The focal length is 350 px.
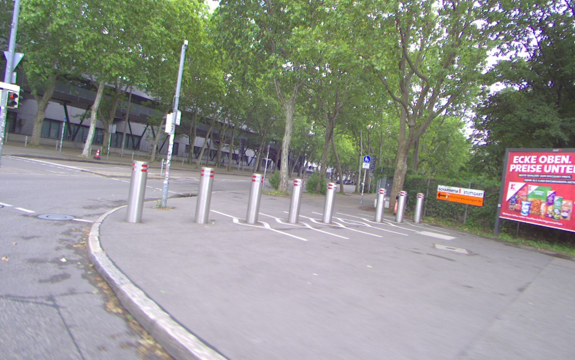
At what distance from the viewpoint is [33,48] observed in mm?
27971

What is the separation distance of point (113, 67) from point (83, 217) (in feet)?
71.5

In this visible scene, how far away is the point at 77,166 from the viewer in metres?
22.3

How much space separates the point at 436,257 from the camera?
25.6 feet

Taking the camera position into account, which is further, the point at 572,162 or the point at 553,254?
the point at 572,162

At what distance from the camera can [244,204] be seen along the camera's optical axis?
14118 mm

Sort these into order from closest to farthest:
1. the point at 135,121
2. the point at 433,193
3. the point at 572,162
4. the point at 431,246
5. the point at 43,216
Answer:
the point at 43,216 → the point at 431,246 → the point at 572,162 → the point at 433,193 → the point at 135,121

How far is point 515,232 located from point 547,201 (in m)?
2.42

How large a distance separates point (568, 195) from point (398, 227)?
581 centimetres

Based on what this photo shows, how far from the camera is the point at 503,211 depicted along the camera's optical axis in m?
13.7

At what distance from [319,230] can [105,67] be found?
75.2 feet

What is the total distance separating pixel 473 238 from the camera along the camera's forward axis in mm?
12328

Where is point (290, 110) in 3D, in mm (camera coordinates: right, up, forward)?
(203, 4333, 22626)

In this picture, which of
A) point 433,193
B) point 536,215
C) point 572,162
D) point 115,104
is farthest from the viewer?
point 115,104

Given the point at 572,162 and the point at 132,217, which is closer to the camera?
the point at 132,217

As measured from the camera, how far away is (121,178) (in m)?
18.1

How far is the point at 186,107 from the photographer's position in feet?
178

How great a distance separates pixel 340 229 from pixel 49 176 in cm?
1202

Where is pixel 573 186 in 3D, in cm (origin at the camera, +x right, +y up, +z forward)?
(978, -21, 1161)

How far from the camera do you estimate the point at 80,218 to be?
25.6ft

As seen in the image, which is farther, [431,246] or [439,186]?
[439,186]

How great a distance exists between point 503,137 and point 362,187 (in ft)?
78.2

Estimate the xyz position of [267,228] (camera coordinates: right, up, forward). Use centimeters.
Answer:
(-51, -121, 902)
